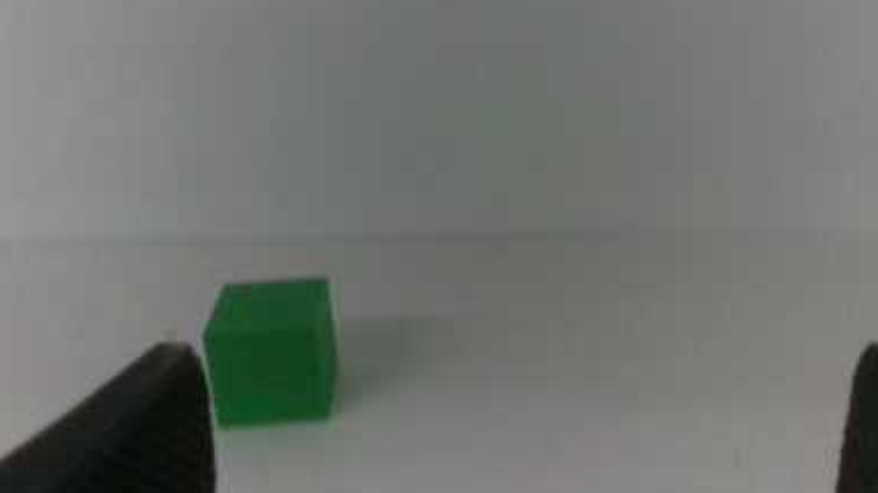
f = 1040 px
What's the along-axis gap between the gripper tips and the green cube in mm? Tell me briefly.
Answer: Still 311 mm.
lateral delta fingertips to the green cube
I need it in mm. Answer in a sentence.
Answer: My estimate is 97 mm left.
